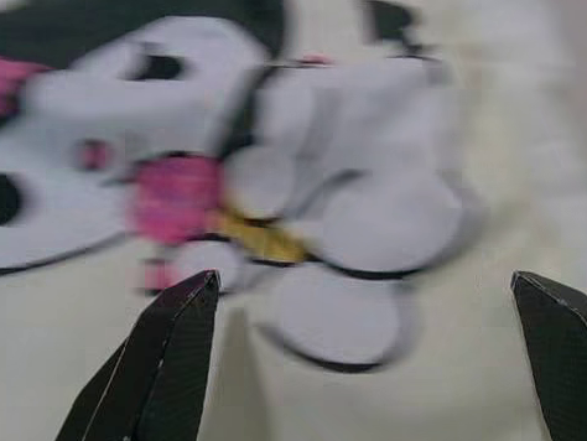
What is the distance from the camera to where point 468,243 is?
14.2 centimetres

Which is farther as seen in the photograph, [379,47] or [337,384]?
[379,47]

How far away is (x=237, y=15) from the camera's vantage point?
0.195 metres

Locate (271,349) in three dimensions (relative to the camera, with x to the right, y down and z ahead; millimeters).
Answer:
(-5, 33, 128)

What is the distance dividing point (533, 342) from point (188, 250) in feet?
0.299

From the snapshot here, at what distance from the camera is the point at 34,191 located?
0.155 meters

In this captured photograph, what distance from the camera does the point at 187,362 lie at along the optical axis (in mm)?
88

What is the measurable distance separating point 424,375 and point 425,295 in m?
0.022

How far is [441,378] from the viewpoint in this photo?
0.123 metres

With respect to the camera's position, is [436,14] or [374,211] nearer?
[374,211]

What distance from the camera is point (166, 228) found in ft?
0.484

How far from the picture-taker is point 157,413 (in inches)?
2.93

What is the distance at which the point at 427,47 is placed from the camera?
19.2 cm

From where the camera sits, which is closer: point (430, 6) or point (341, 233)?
point (341, 233)

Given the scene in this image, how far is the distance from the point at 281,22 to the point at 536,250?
0.404ft

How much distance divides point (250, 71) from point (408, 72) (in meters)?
0.055

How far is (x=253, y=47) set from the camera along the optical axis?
0.182 meters

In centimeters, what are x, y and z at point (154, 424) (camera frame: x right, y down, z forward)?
(-2.0, 2.9, 7.3)

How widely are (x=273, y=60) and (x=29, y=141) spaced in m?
0.083

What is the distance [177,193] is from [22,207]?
45mm

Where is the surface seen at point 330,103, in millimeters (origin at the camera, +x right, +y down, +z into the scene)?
(12, -38, 163)
